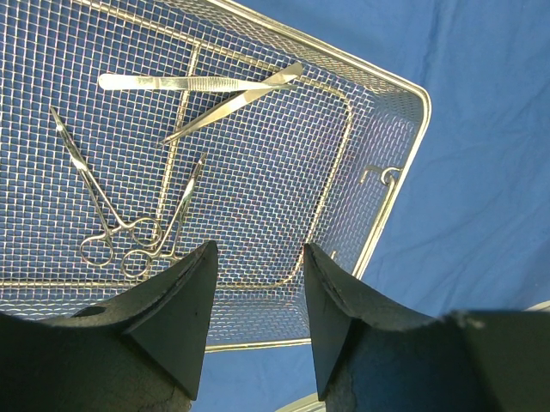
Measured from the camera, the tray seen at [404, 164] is 27.9 cm away.
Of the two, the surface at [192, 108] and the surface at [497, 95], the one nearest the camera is the surface at [192, 108].
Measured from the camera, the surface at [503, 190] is 46.2 cm away.
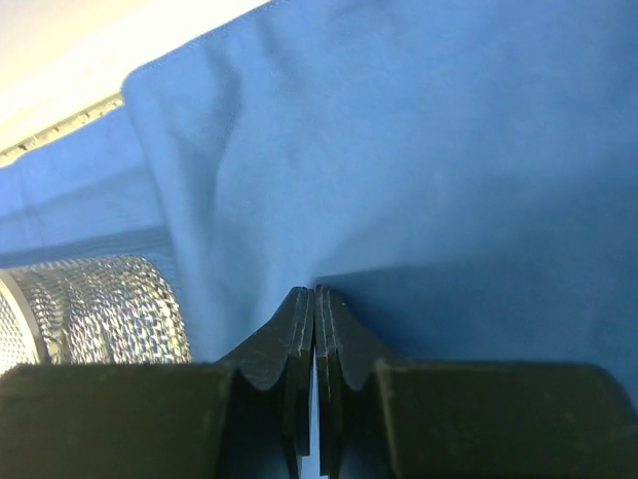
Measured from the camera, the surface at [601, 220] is 9.5 cm away.
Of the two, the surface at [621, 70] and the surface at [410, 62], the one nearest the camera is the surface at [621, 70].
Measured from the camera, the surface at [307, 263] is 14.2 cm away.
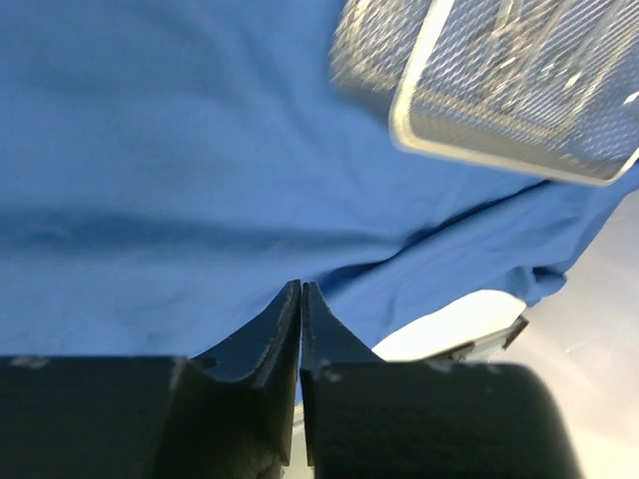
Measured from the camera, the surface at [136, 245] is 20.5 cm away.
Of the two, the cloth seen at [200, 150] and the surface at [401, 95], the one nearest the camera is the surface at [401, 95].
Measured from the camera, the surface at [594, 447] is 77.8 cm away.
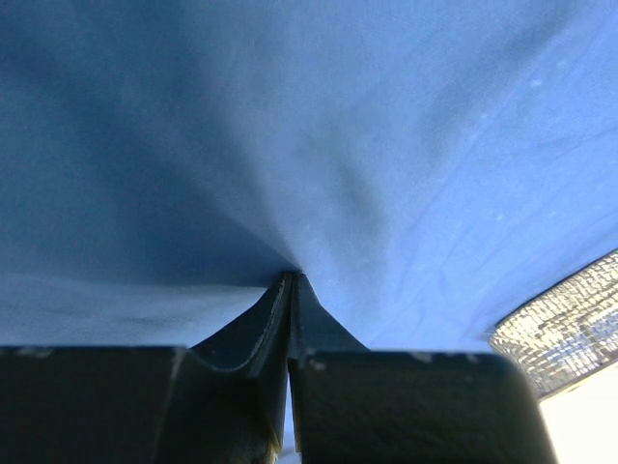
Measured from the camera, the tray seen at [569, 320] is 29.6 cm away.
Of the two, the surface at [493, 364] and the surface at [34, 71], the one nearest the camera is the surface at [493, 364].
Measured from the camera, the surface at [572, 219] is 20.8 cm away.
